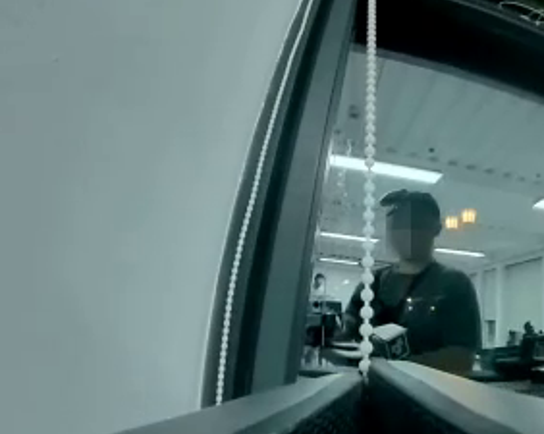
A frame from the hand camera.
Prompt: Estimate the distance between the camera and the spot at pixel (344,427). Report lengths in cm. Return JSON.
Response: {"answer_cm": 8.3}

Prompt: Estimate the distance between the camera and the spot at pixel (413,417). Report lengths in cm. Return JSON.
Response: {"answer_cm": 6.8}

Prompt: Estimate the distance between the camera and the spot at pixel (269,263). Report lengths in cm. Return JSON.
Response: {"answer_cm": 29.0}

Prompt: Estimate the distance between the camera and the spot at pixel (288,305). Report lengths in cm. Return JSON.
Response: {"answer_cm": 27.7}

Prompt: Estimate the distance between the camera and the spot at pixel (396,425). Report lengths in cm. Return JSON.
Response: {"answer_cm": 7.6}

Prompt: Estimate the distance between the camera and the spot at pixel (352,16). Report lengths in cm. Return JSON.
Response: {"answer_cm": 39.4}

Prompt: Camera-to-spot at pixel (462,394) range? Report lengths in cm. Return JSON.
Response: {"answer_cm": 6.3}

